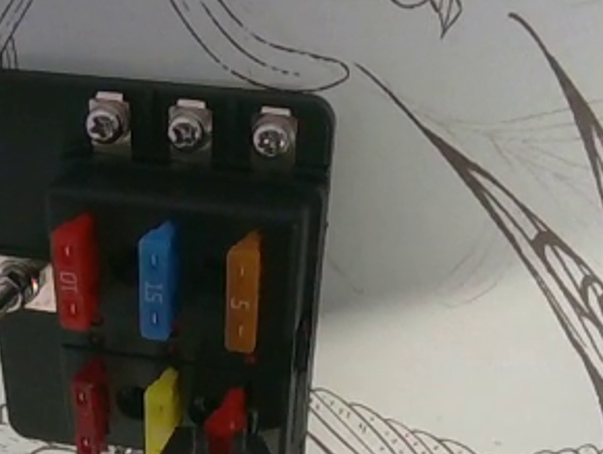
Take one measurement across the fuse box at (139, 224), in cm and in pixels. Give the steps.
Physical span ≈ 7.2 cm
Endpoints: (122, 451), (151, 82)
Span in pixels = √((151 - 122)² + (451 - 82)²) = 370 px
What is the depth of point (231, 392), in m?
0.153
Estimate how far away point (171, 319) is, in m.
0.144
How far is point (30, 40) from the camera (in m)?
0.151
